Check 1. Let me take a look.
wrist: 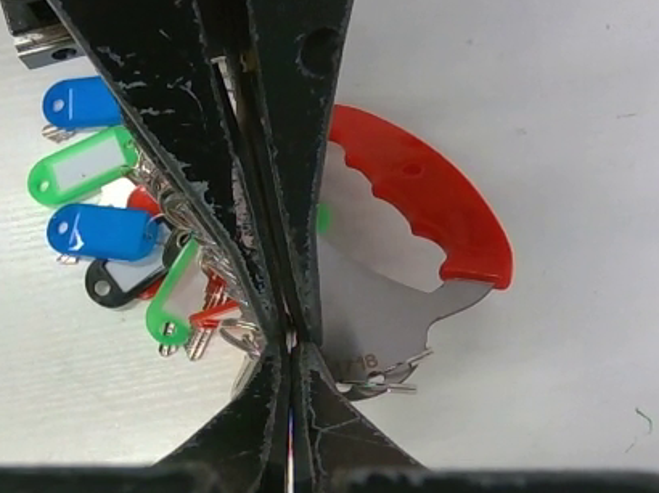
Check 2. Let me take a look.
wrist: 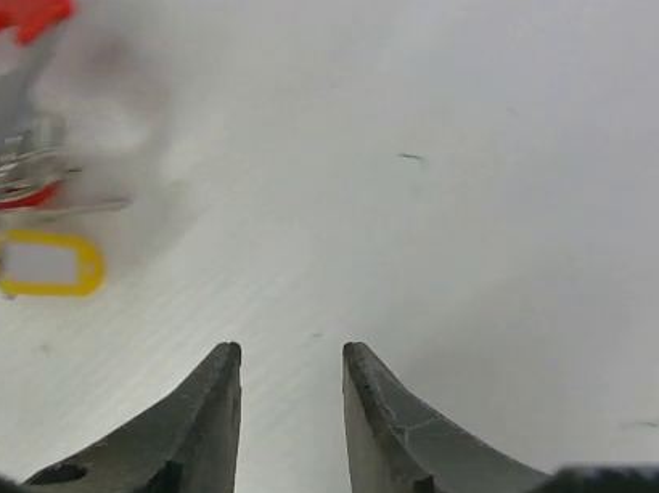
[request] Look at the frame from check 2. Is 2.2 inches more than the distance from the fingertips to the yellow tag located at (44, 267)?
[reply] No
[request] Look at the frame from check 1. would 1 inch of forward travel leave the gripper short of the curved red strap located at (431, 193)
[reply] Yes
